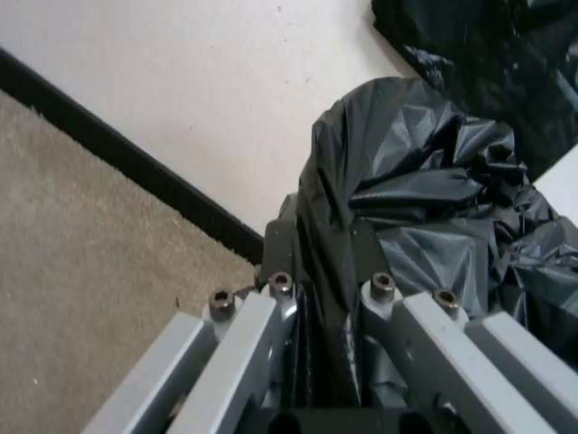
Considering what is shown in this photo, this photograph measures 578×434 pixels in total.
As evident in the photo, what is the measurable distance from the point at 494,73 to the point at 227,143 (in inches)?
15.37

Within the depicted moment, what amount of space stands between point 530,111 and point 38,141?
2.332 feet

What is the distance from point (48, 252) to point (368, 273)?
452 millimetres

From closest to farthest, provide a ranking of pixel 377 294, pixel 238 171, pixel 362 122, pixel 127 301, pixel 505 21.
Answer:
pixel 377 294 → pixel 362 122 → pixel 505 21 → pixel 127 301 → pixel 238 171

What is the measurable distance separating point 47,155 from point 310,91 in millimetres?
420

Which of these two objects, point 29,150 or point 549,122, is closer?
point 549,122

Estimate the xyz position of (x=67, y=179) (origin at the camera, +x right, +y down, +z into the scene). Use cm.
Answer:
(-34.6, -4.8, 46.0)

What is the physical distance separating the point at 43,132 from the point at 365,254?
1.895ft

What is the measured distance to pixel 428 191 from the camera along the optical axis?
146 millimetres

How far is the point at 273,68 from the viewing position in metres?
0.442

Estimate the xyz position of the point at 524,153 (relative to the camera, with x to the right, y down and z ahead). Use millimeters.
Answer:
(313, -66, 384)

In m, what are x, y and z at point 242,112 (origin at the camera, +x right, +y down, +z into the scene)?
(-0.072, -0.131, 0.476)

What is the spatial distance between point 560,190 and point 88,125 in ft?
2.623

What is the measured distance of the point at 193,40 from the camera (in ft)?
1.416

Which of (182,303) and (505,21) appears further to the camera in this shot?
(182,303)

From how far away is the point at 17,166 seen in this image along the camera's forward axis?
42.7 centimetres

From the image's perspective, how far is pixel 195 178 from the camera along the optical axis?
0.538 metres

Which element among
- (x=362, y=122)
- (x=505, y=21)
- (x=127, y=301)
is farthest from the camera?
(x=127, y=301)

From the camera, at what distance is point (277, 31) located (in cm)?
41.8

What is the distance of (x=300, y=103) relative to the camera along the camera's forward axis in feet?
1.520

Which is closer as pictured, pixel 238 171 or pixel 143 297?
pixel 143 297

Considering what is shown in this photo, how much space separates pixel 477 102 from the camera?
15.27 inches

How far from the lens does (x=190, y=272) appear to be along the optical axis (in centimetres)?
50.4
